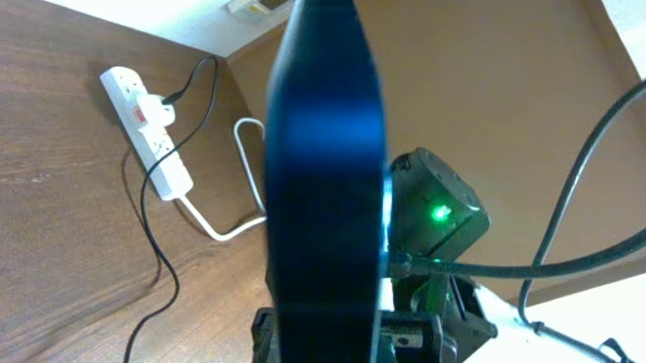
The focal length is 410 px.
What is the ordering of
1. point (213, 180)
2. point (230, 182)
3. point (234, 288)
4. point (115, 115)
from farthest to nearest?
point (230, 182)
point (213, 180)
point (234, 288)
point (115, 115)

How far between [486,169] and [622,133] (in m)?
0.265

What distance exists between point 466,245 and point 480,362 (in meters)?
0.102

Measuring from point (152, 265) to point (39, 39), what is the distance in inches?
12.31

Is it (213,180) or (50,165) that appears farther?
(213,180)

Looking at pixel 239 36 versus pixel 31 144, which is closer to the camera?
pixel 31 144

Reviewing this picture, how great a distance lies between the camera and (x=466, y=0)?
83.9cm

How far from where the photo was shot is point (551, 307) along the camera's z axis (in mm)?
904

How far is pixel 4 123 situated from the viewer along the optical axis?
415 millimetres

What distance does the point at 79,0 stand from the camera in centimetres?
56.9

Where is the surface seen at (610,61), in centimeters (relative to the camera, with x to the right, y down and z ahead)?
(56.0, -23.3, 77.1)

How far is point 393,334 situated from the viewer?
0.715 ft

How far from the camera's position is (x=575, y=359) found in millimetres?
321

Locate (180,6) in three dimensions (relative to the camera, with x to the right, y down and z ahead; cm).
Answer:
(-24.6, -30.3, 70.2)

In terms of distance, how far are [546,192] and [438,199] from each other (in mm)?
688

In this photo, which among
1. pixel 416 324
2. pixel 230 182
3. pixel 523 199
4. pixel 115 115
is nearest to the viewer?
pixel 416 324

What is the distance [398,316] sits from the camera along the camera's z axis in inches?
8.72

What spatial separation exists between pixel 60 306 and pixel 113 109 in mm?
284

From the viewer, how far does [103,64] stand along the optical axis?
586 mm

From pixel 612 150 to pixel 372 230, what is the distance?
939 mm

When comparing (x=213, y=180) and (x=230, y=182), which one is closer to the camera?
(x=213, y=180)

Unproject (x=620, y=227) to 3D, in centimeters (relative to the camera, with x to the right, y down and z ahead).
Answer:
(59.8, 9.2, 80.0)

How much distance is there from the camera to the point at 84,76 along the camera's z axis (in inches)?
21.39
